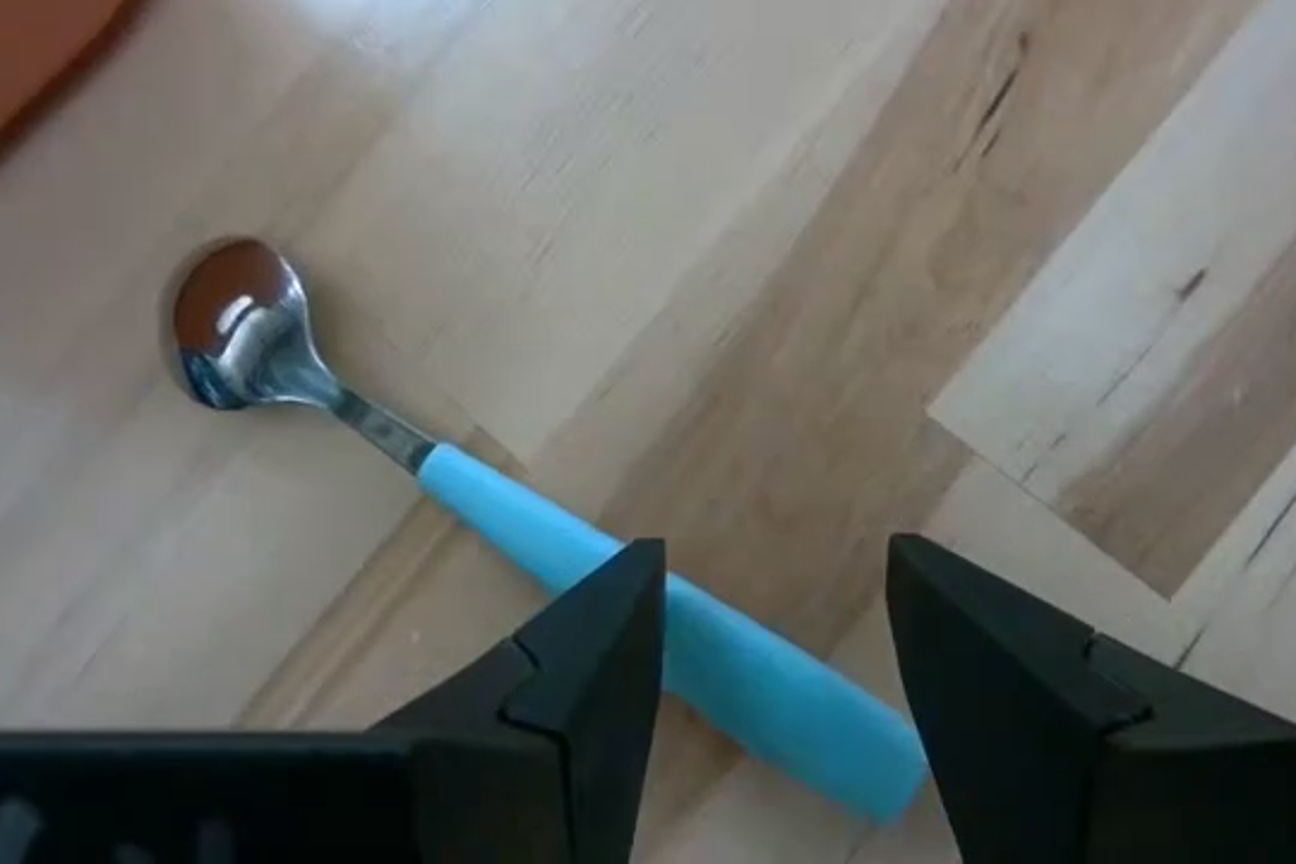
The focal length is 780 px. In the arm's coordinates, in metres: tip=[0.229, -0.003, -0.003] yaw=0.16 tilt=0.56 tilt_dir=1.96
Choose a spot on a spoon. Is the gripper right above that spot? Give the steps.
Spoon: pixel (771, 697)
Where the gripper would land: (791, 576)
Offset right in the picture ≈ -0.003 m
Offset up in the picture ≈ -0.017 m
Picture right, in the arm's axes = (cos(yaw), sin(yaw)) = (cos(0.16), sin(0.16)) = (0.987, 0.159)
Picture up, in the arm's axes = (-sin(yaw), cos(yaw)) = (-0.159, 0.987)
Move = offset right × picture right + offset up × picture up = -0.003 × (0.987, 0.159) + (-0.017) × (-0.159, 0.987) = (0.000, -0.017) m
Goal = tip + move = (0.229, -0.003) + (0.000, -0.017) = (0.229, -0.020) m
Length of the move = √(0.000² + (-0.017)²) = 0.017 m
Lined up (within 0.02 m)? 0.017 < 0.02, so yes
